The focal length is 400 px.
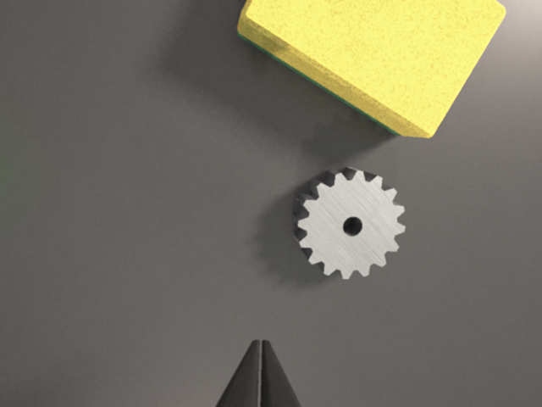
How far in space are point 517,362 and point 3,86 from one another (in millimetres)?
326

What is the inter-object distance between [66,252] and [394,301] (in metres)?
0.180

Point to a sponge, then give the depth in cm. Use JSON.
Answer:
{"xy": [378, 51], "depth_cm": 17.0}

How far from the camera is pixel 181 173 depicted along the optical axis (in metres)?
0.201

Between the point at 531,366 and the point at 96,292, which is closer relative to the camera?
the point at 96,292

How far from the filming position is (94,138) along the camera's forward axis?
192 mm

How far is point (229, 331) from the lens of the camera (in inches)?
8.75

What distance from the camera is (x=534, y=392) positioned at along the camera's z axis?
0.858ft

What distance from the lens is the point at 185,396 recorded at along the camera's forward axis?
227mm

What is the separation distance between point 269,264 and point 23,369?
14.0 cm

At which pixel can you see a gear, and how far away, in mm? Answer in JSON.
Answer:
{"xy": [360, 231], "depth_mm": 203}

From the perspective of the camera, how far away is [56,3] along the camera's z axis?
17.9 cm

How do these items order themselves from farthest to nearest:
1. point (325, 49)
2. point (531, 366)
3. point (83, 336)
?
point (531, 366) > point (83, 336) > point (325, 49)

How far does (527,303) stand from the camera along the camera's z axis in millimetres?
247

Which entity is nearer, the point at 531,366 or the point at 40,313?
the point at 40,313

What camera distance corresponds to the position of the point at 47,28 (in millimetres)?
180

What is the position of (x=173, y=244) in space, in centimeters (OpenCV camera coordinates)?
(-5.1, 2.1, 20.8)

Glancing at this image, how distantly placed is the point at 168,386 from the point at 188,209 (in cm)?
10.2

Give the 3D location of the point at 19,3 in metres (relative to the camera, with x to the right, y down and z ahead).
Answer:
(-0.111, -0.088, 0.177)
